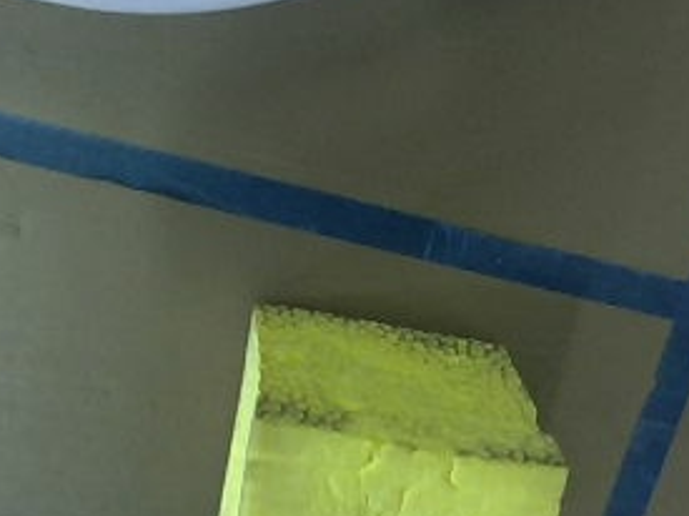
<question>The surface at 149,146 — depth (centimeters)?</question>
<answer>approx. 25.0 centimeters</answer>
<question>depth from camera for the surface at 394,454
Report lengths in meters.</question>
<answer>approx. 0.213 meters</answer>
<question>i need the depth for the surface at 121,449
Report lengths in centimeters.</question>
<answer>approx. 27.1 centimeters</answer>
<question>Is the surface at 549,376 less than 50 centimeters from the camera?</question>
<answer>yes</answer>
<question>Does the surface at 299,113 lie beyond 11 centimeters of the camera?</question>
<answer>yes</answer>
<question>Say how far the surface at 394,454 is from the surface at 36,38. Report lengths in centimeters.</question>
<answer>approx. 11.4 centimeters</answer>
